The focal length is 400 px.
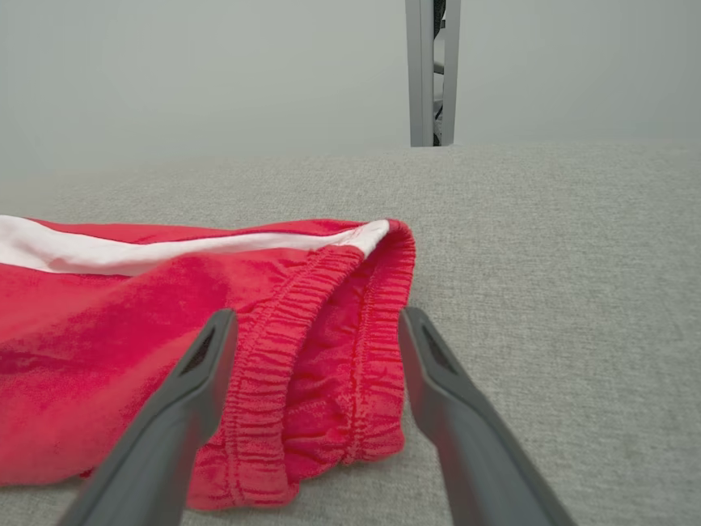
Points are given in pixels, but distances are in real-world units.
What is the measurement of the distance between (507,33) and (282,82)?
29.8cm

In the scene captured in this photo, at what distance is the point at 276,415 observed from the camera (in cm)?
11.6

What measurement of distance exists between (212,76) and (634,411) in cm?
62.0

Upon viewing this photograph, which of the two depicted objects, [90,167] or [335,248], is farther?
[90,167]

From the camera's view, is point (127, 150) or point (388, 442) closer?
point (388, 442)

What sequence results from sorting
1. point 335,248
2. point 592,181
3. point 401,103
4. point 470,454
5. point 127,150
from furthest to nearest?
point 127,150 > point 401,103 > point 592,181 > point 335,248 > point 470,454

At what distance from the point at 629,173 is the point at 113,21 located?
2.164 ft

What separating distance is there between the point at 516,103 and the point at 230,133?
1.385ft

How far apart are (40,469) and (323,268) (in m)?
0.124

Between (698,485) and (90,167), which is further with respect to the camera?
(90,167)

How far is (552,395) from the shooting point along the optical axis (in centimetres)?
15.0

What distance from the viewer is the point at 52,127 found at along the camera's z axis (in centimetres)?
67.7

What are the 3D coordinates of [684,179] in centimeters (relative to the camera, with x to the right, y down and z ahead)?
(20.4, -5.1, 25.8)

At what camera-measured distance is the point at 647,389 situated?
14.9 centimetres

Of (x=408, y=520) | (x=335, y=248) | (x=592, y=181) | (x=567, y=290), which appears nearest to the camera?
(x=408, y=520)

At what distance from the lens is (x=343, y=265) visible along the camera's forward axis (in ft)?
0.478

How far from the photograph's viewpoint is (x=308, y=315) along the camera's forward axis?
0.131 meters

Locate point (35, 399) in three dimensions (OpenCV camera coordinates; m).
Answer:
(-0.122, 0.053, 0.143)

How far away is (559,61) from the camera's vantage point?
503mm

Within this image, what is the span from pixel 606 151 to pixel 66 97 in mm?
777

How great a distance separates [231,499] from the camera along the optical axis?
0.119 meters

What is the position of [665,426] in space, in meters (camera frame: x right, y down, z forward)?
(0.103, 0.054, 0.139)

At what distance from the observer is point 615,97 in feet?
1.699
